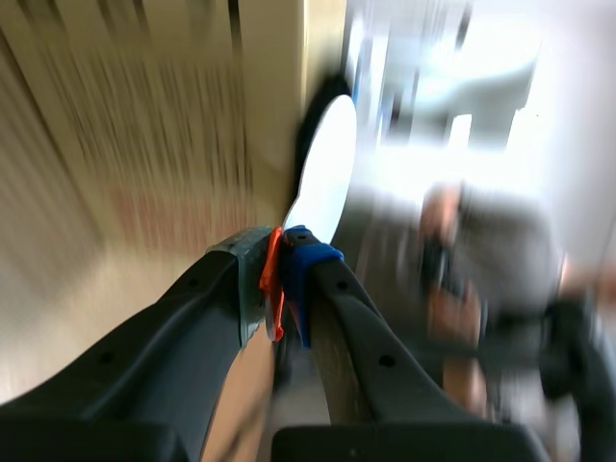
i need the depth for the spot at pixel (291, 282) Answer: 10.1 cm
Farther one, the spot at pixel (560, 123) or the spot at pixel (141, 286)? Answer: The spot at pixel (560, 123)
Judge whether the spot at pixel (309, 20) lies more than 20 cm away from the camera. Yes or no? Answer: No
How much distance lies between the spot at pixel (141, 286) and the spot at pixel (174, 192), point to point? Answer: 11.4 cm
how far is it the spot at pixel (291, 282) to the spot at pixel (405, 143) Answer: 242.0 cm
